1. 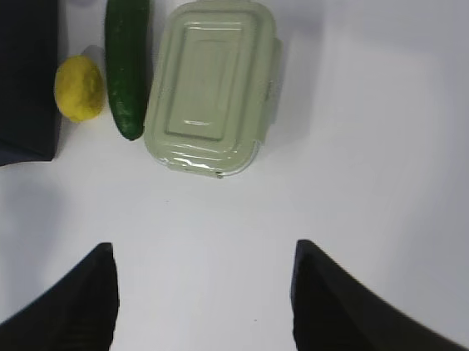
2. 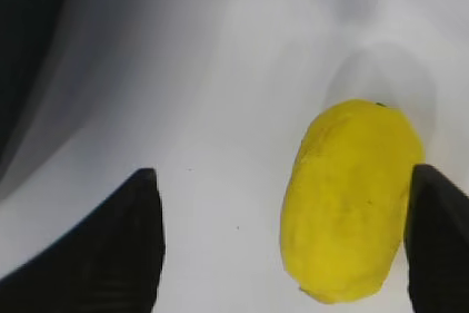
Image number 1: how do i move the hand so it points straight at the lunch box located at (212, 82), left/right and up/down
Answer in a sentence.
You'd go 0.013 metres right and 0.011 metres up.
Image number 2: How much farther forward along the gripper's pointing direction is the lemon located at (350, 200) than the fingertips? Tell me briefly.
Roughly 0.041 metres ahead of the tips.
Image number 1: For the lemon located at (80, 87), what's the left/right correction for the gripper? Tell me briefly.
Around 0.115 metres left.
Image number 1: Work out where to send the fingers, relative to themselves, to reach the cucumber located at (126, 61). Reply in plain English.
0.066 metres left, 0.017 metres up and 0.310 metres forward to reach the cucumber located at (126, 61).
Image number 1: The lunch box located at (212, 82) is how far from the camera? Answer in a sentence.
It's 0.332 metres away.
